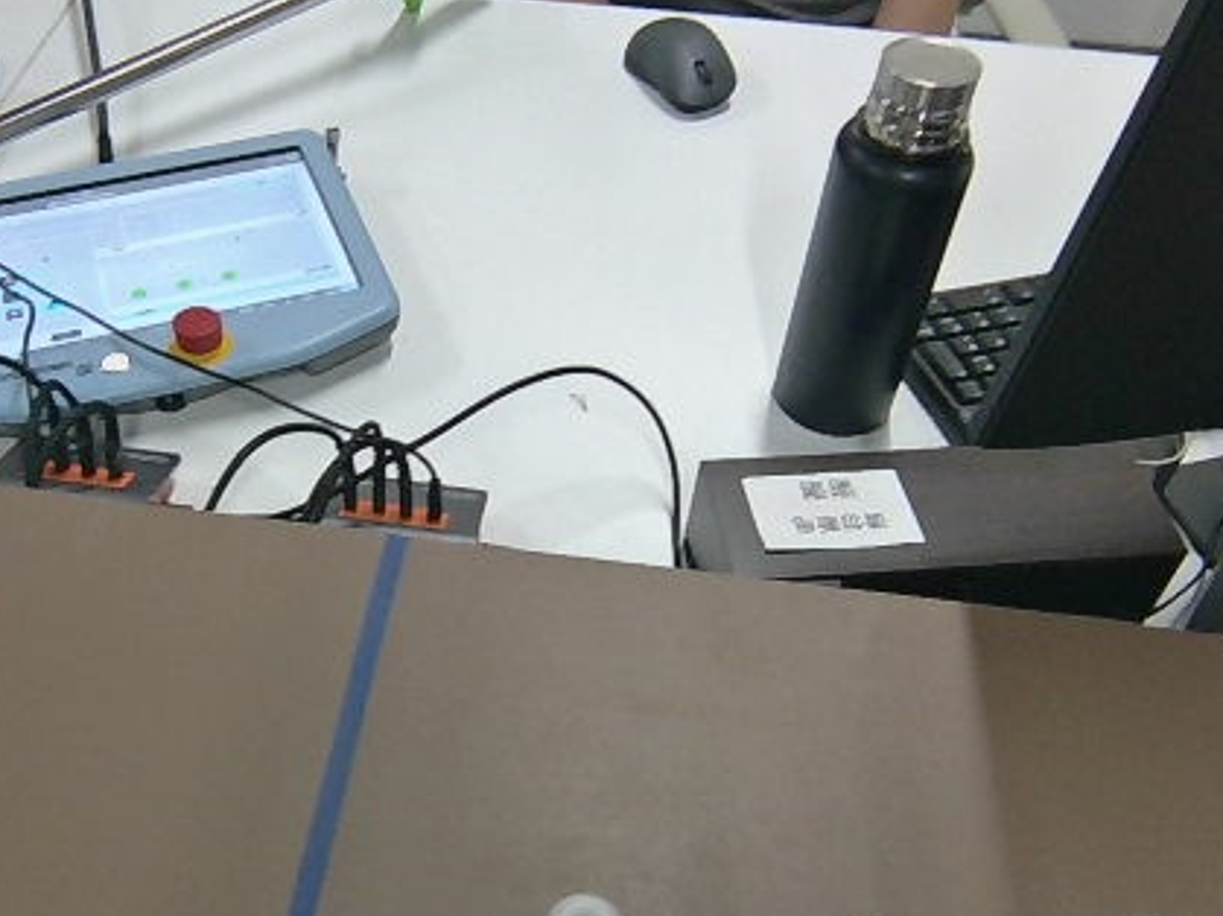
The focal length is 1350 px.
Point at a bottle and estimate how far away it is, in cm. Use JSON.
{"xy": [897, 179], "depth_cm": 66.9}
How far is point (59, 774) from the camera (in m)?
0.521
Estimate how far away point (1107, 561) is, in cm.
65.6
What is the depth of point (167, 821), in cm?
50.9
